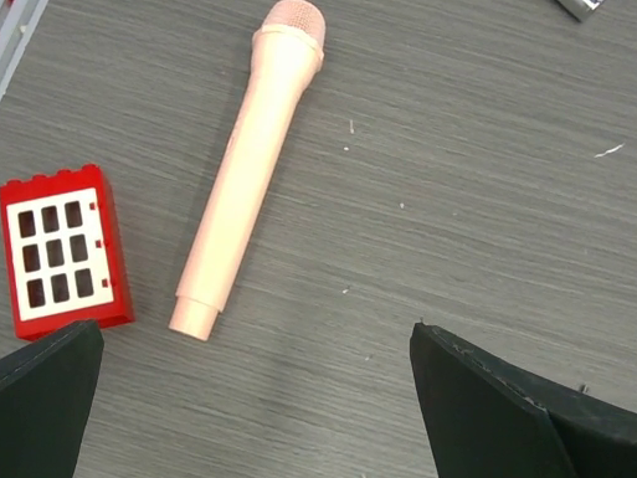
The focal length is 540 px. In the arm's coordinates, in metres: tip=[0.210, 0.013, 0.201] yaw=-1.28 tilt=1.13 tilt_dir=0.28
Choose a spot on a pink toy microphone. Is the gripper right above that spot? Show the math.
Pink toy microphone: pixel (288, 39)
Going straight down, the gripper lands at: (251, 378)
Error right in the image ≈ 0.022 m
Error up in the image ≈ 0.210 m
Image right, in the arm's axes = (cos(yaw), sin(yaw)) = (cos(-1.28), sin(-1.28)) = (0.287, -0.958)
Image up, in the arm's axes = (-sin(yaw), cos(yaw)) = (0.958, 0.287)
Move = error right × image right + error up × image up = 0.022 × (0.287, -0.958) + 0.210 × (0.958, 0.287) = (0.207, 0.039) m
New position = tip + move = (0.210, 0.013) + (0.207, 0.039) = (0.417, 0.052) m
Distance to move = √(0.207² + 0.039²) = 0.211 m
Lined up (within 0.02 m)? 0.211 ≥ 0.02, so no
